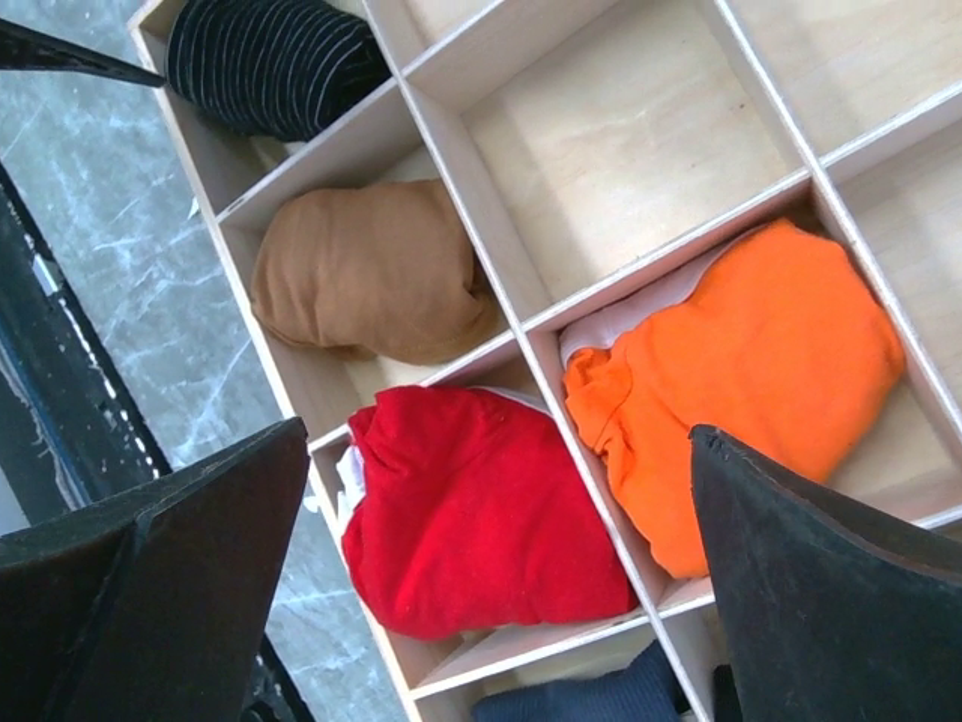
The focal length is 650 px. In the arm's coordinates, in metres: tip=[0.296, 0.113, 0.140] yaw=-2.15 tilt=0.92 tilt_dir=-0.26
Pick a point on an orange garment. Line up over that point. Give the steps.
Orange garment: at (765, 360)
Spot straight below the gripper: (599, 407)
Gap right in the picture ≈ 0.056 m
Gap up in the picture ≈ 0.017 m
Picture right, in the arm's axes = (cos(yaw), sin(yaw)) = (cos(-2.15), sin(-2.15)) = (-0.547, -0.837)
Picture up, in the arm's axes = (-sin(yaw), cos(yaw)) = (0.837, -0.547)
Move = gap right · picture right + gap up · picture up = 0.056 · (-0.547, -0.837) + 0.017 · (0.837, -0.547) = (-0.016, -0.056) m
Goal = tip + move = (0.296, 0.113) + (-0.016, -0.056) = (0.280, 0.057) m
Distance to move = √((-0.016)² + (-0.056)²) = 0.058 m
Lined up before moving (within 0.02 m)? 0.058 ≥ 0.02, so no
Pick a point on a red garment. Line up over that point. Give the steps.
Red garment: at (477, 545)
Spot straight below the gripper: (599, 407)
Gap right in the picture ≈ -0.041 m
Gap up in the picture ≈ -0.050 m
Picture right, in the arm's axes = (cos(yaw), sin(yaw)) = (cos(-2.15), sin(-2.15)) = (-0.547, -0.837)
Picture up, in the arm's axes = (-sin(yaw), cos(yaw)) = (0.837, -0.547)
Move = gap right · picture right + gap up · picture up = -0.041 · (-0.547, -0.837) + (-0.050) · (0.837, -0.547) = (-0.019, 0.062) m
Goal = tip + move = (0.296, 0.113) + (-0.019, 0.062) = (0.277, 0.175) m
Distance to move = √((-0.019)² + 0.062²) = 0.065 m
Lined up before moving (within 0.02 m)? 0.065 ≥ 0.02, so no
